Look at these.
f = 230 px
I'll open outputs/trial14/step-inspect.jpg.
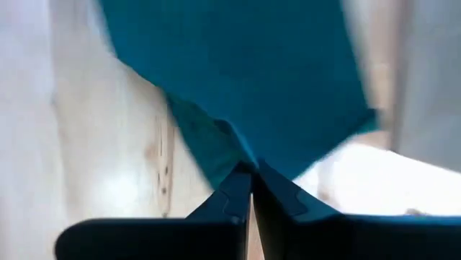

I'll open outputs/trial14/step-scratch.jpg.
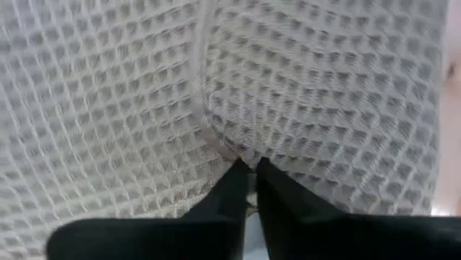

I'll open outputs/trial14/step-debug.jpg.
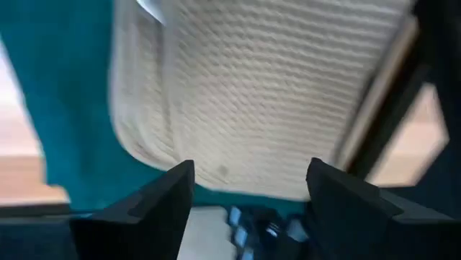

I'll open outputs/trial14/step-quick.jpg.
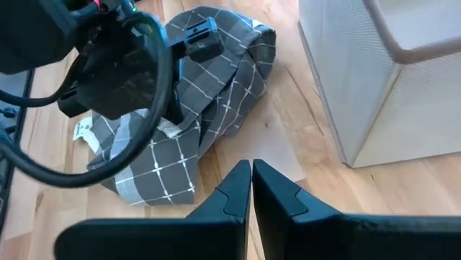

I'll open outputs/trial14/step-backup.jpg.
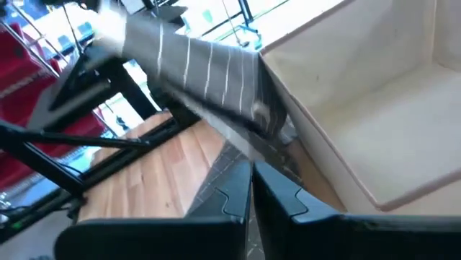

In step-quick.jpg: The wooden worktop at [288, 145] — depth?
0.318 m
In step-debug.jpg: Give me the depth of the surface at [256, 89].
0.169 m
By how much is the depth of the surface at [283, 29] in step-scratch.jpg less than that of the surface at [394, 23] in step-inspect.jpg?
0.188 m
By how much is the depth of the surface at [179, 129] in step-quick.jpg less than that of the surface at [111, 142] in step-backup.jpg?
0.338 m
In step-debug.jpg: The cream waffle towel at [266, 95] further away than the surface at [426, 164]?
no
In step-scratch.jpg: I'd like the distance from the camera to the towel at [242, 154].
0.105 m
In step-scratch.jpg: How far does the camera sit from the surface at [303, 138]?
0.104 m
